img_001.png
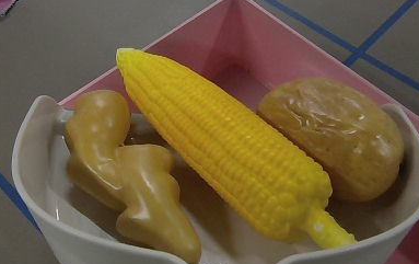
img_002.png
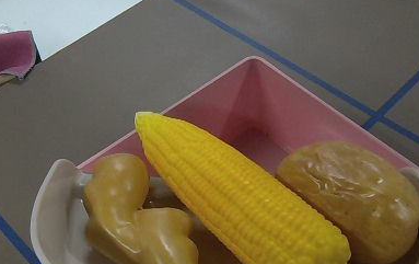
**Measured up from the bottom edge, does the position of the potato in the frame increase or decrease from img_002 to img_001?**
increase

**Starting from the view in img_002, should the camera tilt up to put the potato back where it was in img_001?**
no

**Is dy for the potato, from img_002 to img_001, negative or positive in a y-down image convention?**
negative

